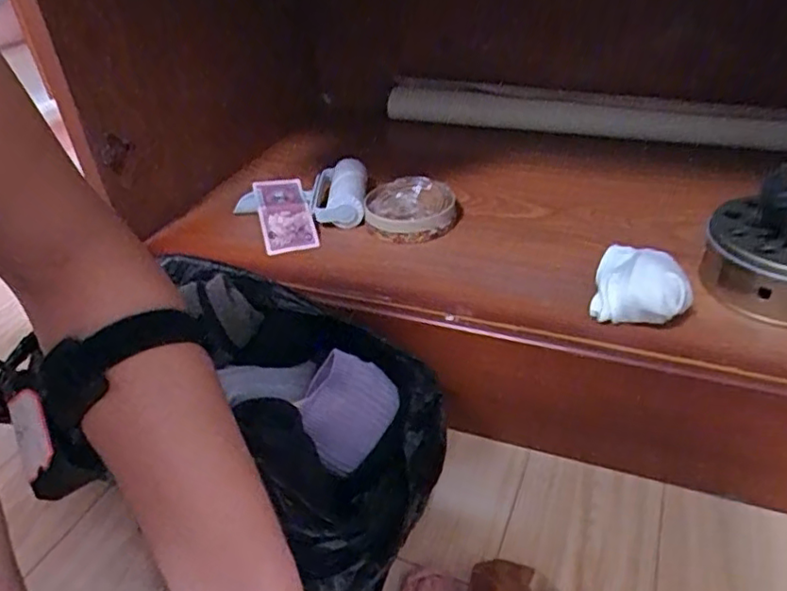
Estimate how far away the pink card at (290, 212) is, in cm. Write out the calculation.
Edges: (278, 179), (294, 251)
True span ≈ 8.6 cm
Span in the image = √((294 − 278)² + (251 − 179)²) = 74 px
Focal length ≈ 620 px
Depth = focal length × true span ÷ span in the image = 620 × 8.6 ÷ 74 = 72.1 cm
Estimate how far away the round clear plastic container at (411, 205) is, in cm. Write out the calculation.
Edges: (364, 209), (458, 209)
True span ≈ 10.9 cm
Span in the image = 458 − 364 = 94 px
Depth = focal length × true span ÷ span in the image = 620 × 10.9 ÷ 94 = 71.9 cm
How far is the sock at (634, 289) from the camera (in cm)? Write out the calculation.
Edges: (590, 301), (693, 300)
True span ≈ 9.2 cm
Span in the image = √((693 − 590)² + (301 − 300)²) = 103 px
Depth = focal length × true span ÷ span in the image = 620 × 9.2 ÷ 103 = 55.4 cm
